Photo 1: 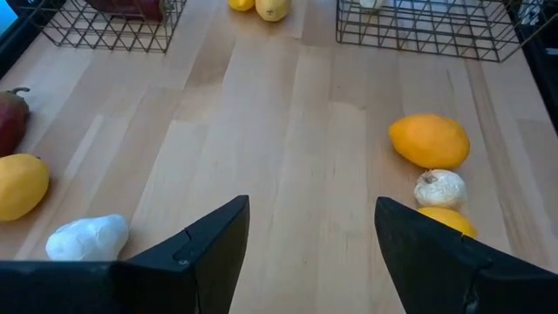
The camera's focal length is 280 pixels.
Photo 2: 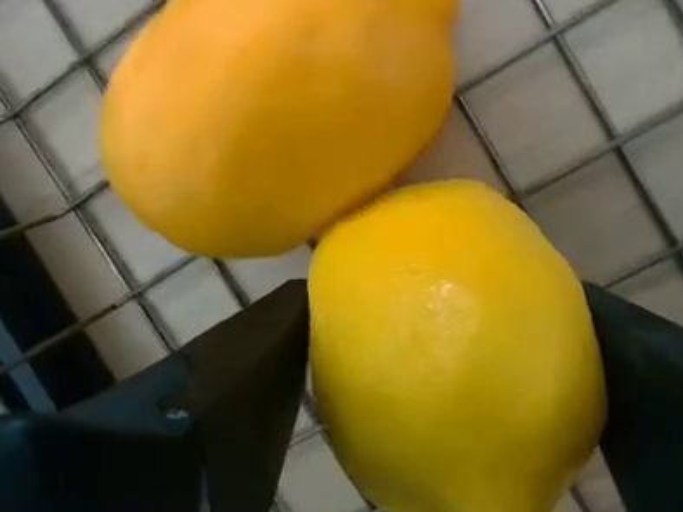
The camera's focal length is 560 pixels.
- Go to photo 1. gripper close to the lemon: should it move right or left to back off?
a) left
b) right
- b)
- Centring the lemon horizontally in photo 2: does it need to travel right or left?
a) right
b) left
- b)
